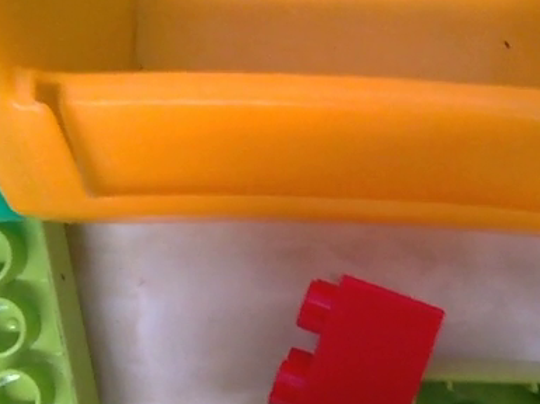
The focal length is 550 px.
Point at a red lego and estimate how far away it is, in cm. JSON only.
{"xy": [363, 373], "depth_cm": 9.7}
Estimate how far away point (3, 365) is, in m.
0.122
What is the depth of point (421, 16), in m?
0.125
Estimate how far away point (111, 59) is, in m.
0.111
